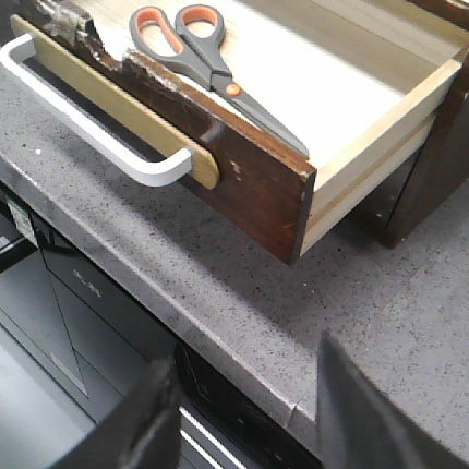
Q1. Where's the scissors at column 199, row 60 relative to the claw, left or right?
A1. left

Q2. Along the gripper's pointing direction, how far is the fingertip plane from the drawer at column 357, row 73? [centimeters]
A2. 34.1

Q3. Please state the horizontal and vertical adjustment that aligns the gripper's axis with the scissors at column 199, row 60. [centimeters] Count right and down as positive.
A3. (-3.7, -6.1)

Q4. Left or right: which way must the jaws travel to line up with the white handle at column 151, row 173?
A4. left

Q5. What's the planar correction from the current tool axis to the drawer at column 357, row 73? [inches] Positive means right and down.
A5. (3.3, -2.0)

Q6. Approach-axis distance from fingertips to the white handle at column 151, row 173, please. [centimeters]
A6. 20.2

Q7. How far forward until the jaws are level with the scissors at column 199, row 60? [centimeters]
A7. 33.2

